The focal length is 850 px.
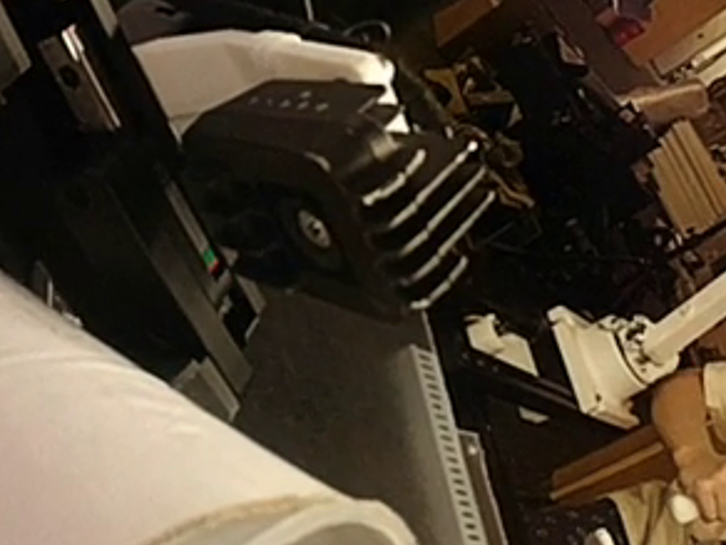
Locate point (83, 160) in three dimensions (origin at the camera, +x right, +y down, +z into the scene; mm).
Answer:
(-62, -24, 182)

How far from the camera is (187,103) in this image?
178 millimetres

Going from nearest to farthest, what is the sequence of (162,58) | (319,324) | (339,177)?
1. (339,177)
2. (162,58)
3. (319,324)

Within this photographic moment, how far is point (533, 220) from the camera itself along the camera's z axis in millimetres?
3516

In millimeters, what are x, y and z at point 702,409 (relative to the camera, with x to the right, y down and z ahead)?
(401, 172, 961)

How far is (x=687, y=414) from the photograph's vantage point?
0.97 metres

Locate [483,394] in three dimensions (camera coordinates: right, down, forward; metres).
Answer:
(0.128, 0.131, 0.904)

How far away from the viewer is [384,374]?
764 millimetres

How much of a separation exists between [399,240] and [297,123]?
0.085ft

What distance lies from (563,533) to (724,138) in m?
4.59

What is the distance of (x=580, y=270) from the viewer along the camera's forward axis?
3.74 meters

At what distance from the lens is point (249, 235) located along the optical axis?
0.16 m

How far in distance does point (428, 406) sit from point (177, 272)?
63.3cm

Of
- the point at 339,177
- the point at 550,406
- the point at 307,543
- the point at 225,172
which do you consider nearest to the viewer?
the point at 307,543

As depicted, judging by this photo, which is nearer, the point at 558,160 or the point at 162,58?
the point at 162,58

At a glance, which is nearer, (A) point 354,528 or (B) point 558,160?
(A) point 354,528

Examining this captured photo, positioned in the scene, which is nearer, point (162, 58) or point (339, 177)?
point (339, 177)

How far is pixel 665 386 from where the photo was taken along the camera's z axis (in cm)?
101.2

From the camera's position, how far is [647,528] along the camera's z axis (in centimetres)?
100.5

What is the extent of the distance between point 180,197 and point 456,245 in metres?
0.08

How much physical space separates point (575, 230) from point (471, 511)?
3.13 meters

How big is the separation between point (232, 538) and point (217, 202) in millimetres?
100

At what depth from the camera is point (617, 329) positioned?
3.494ft
